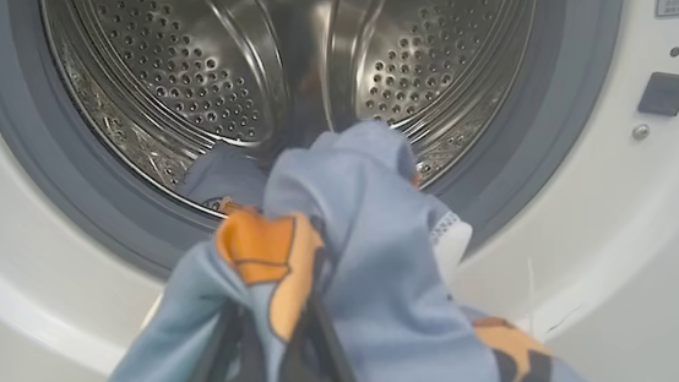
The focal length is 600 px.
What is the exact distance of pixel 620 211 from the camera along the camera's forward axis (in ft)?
1.146

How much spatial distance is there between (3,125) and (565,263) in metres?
0.321

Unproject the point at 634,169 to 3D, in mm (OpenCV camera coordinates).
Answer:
(158, -11, 338)

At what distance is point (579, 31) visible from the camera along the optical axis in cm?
29.7

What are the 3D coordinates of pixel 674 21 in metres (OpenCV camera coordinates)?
(0.159, -0.081, 0.300)

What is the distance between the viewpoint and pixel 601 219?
35.3 cm

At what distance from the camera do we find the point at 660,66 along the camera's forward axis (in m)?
0.311

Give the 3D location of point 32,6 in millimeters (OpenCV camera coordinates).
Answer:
(-160, -96, 300)

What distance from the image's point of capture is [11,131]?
29.8 cm

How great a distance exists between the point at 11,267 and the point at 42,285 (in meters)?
0.021

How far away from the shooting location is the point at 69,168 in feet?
1.037

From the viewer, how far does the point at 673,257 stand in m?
0.349

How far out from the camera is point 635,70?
0.312 m

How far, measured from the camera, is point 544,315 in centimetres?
37.3
